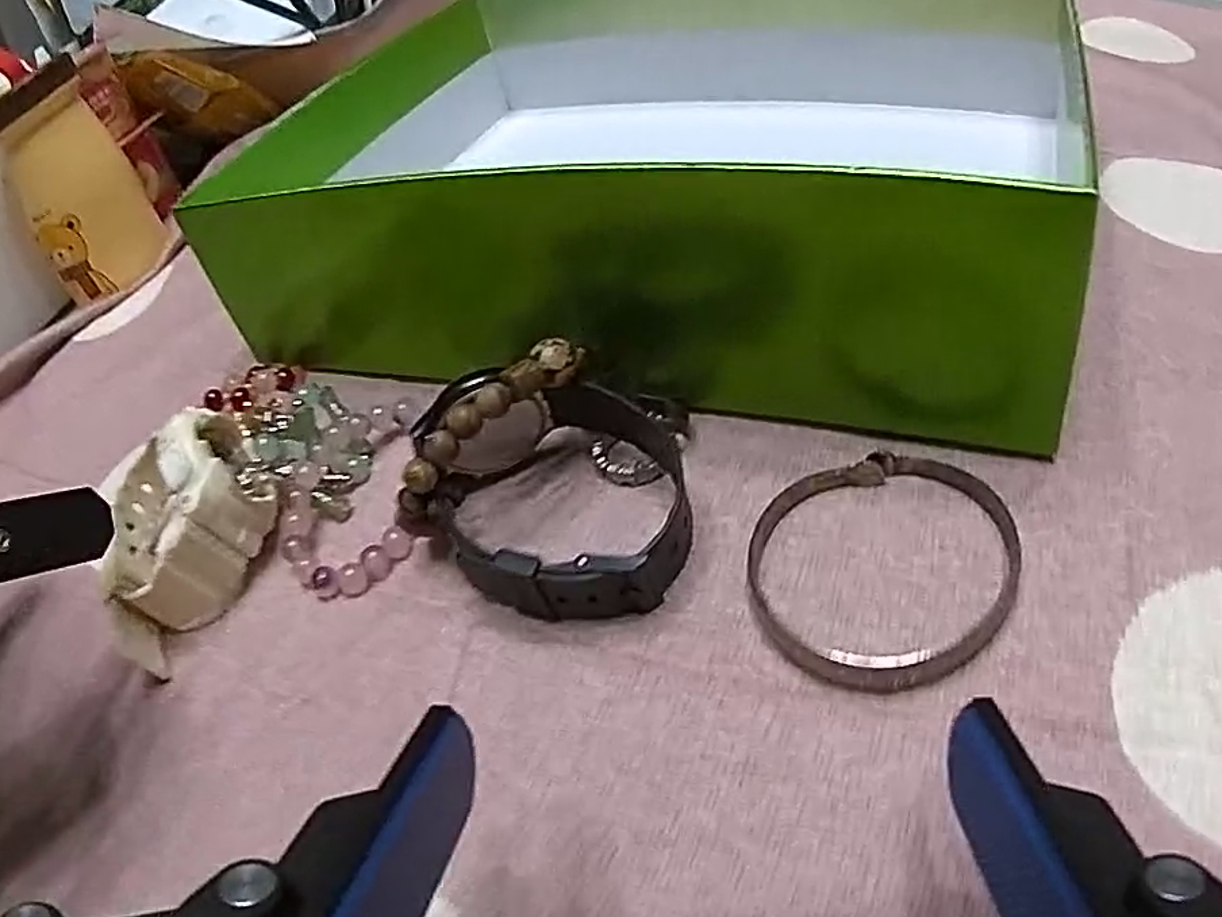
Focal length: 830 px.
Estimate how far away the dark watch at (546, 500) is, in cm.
20.0
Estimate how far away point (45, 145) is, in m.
0.296
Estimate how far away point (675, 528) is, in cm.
18.1
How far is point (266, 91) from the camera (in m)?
0.436
